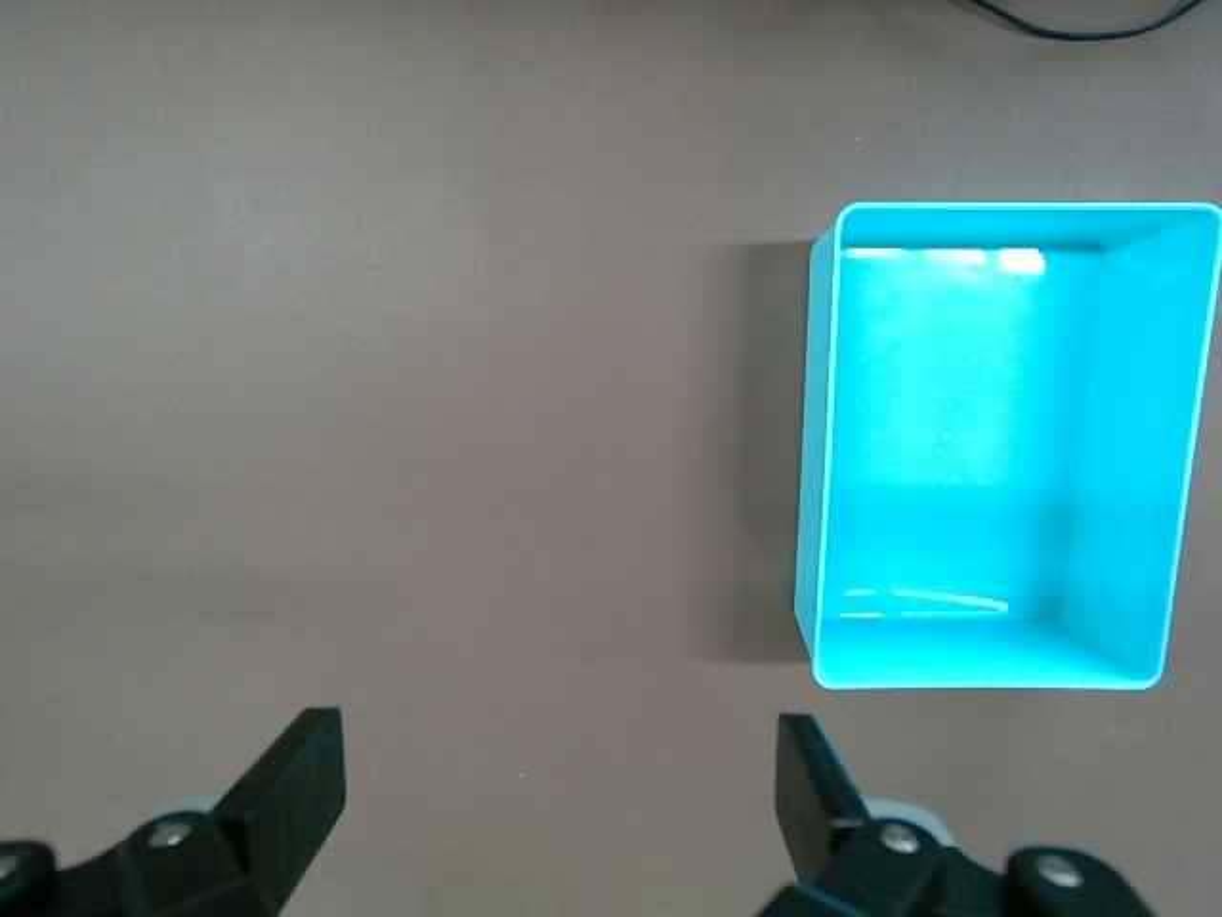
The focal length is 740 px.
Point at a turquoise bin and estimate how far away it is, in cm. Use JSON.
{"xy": [1007, 354], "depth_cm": 56.4}
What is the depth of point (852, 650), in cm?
54.9
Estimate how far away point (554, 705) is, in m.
0.62
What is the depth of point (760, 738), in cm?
62.0
